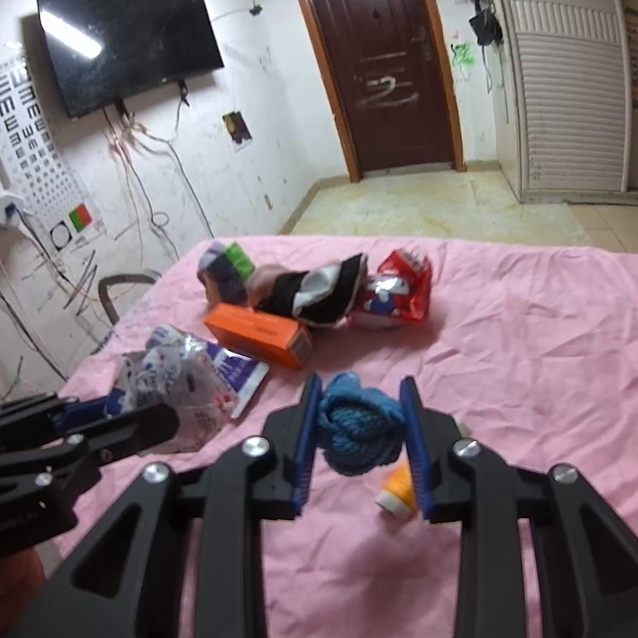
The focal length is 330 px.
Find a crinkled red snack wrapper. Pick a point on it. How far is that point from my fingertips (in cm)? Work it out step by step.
Where the fingertips would meet: pixel (362, 399), depth ≈ 12.9 cm
Crinkled red snack wrapper: pixel (396, 295), depth ≈ 21.4 cm
Ahead = object depth - fingertip depth = 21.4 - 12.9 = 8.5 cm
Right of the fingertips ≈ 2.3 cm
Down from the fingertips ≈ -4.4 cm
Distance = √(ahead² + right² + down²) = √(8.5² + 2.3² + (-4.4)²) = 9.8 cm
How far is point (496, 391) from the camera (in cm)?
17.1
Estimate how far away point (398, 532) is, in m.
0.12
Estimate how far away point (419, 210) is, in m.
1.94
